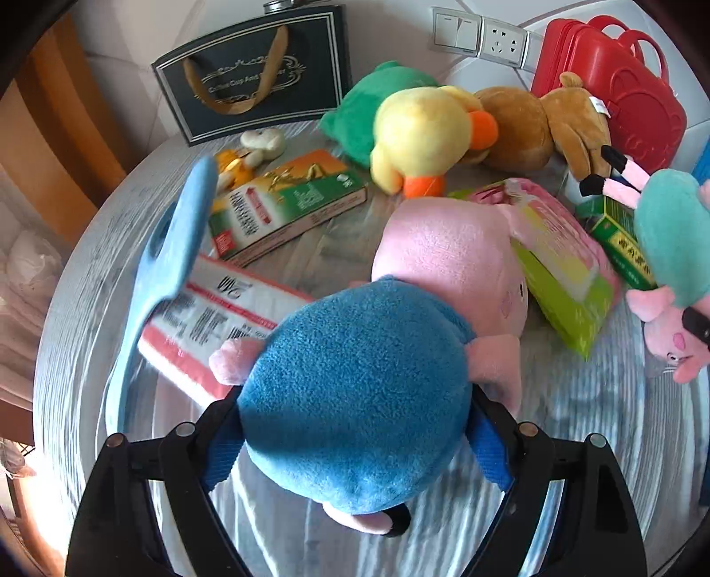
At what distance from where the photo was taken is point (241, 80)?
10.06 inches

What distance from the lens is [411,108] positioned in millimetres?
147

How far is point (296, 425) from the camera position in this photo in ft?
0.266

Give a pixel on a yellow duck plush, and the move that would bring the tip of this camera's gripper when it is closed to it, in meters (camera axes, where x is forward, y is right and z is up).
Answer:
(426, 133), offset (0.019, 0.048, 0.143)

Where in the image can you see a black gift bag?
[252,71]

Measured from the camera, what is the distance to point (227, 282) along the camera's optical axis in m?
0.158

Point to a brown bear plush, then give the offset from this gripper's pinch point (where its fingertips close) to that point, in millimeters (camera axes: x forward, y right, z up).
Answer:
(546, 124), offset (43, 188, 206)

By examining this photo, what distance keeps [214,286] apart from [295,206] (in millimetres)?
104

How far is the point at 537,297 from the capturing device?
0.164 metres

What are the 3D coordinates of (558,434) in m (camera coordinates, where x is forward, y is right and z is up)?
(0.142, 0.153, -0.101)

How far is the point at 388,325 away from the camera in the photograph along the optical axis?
90 millimetres

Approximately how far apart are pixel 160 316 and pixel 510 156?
0.320 metres

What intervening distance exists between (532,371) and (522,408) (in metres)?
0.029

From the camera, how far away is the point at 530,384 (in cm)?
16.3

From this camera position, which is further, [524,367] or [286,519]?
[524,367]

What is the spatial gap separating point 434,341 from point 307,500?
140 mm

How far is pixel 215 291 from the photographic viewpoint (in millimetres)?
154

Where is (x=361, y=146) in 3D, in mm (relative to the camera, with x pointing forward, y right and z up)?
(233, 8, 147)

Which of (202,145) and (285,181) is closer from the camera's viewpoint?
(285,181)

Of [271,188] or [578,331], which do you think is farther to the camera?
[271,188]

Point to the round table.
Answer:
(598,422)

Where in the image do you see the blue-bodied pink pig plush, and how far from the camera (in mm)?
(355, 391), 81 mm
